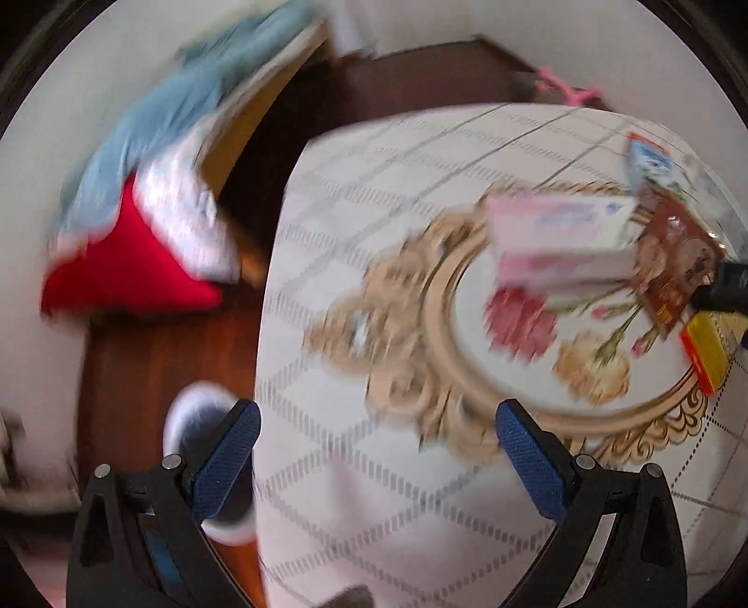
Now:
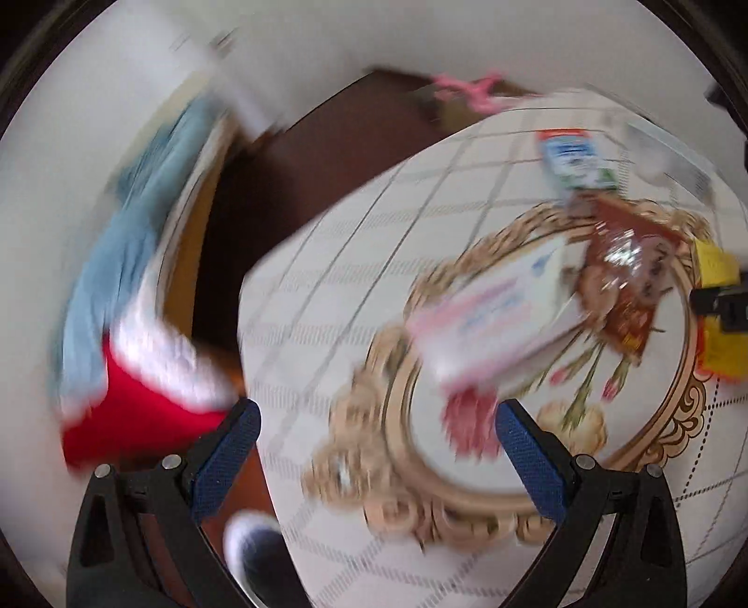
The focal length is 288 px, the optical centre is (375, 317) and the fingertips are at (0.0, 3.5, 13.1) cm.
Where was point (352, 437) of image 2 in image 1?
[385, 295]
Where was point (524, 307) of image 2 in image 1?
[594, 228]
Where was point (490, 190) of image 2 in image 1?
[575, 155]
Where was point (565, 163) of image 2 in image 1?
[647, 161]
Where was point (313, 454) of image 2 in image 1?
[333, 304]
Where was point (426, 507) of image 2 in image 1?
[442, 393]
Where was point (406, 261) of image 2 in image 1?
[486, 169]
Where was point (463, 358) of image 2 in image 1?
[534, 243]
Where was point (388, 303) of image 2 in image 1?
[460, 194]
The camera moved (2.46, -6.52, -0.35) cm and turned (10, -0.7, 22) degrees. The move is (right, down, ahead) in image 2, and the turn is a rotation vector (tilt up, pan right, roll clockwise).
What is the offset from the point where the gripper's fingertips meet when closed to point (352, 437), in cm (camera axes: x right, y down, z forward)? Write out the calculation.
In image 1: (385, 295)
Lens distortion: too large to triangulate
Depth: about 18.3 cm
Right of the camera: about -1.6 cm
Down from the camera: about 8.1 cm
Offset = (right, down, depth) - fingertips = (-1.6, 8.1, 18.3) - (0.0, 3.5, 13.1) = (-1.6, 4.6, 5.2) cm
Between the fingers? no
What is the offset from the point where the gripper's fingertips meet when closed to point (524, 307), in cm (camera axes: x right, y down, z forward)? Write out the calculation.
In image 1: (594, 228)
Lens distortion: too large to triangulate
Depth: about 12.9 cm
Right of the camera: about 7.4 cm
Down from the camera: about -0.5 cm
Offset = (right, down, depth) - fingertips = (7.4, -0.5, 12.9) - (0.0, 3.5, 13.1) = (7.4, -4.0, -0.2) cm
Between the fingers? no
